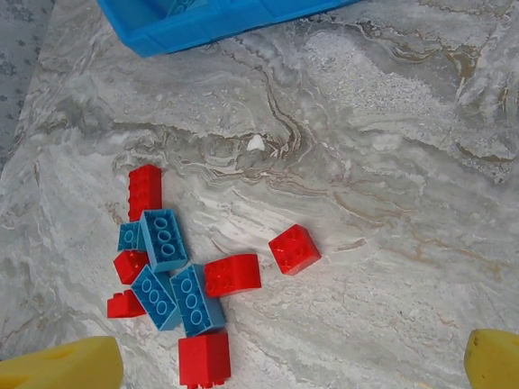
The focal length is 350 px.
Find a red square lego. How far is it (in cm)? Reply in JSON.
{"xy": [203, 355], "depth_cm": 29.5}
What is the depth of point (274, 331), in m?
0.30
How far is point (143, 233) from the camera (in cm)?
36.0
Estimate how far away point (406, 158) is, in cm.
28.6
